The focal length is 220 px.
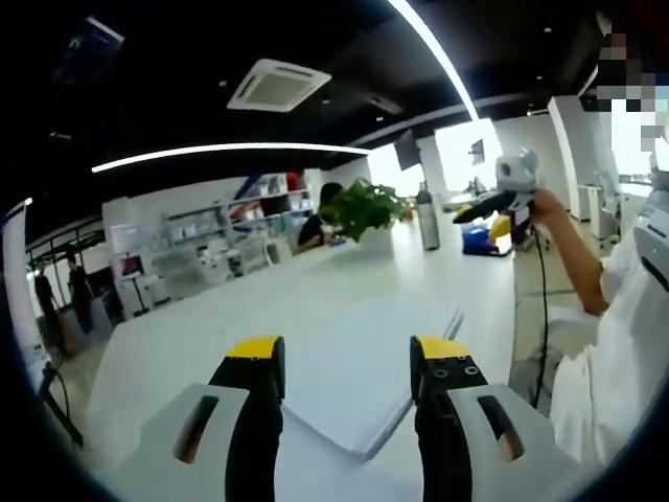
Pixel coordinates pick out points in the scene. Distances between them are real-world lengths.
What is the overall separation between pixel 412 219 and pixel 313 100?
2.753 metres

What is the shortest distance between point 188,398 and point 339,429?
0.677 feet

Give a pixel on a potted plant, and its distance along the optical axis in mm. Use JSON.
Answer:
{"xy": [365, 214], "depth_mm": 874}

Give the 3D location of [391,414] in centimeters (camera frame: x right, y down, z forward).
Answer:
(5.1, 18.7, 18.8)

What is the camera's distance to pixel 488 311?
0.329 m

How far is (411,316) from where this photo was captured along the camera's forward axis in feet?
1.314

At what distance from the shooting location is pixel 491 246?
63.9 cm

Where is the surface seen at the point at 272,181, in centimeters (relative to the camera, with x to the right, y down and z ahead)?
(-199.2, -175.4, 567.5)

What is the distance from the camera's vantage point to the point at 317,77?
6.454 ft

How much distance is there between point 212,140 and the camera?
122.33 inches

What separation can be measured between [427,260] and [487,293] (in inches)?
13.12

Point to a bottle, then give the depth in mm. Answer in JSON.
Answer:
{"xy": [430, 222], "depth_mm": 811}

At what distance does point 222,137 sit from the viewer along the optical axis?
319.2cm

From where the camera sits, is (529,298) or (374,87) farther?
(374,87)

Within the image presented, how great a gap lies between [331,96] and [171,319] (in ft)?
12.594

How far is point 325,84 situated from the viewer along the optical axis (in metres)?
2.722

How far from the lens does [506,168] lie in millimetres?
298

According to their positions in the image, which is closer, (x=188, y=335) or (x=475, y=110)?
(x=188, y=335)

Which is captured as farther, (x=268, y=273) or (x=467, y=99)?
(x=467, y=99)
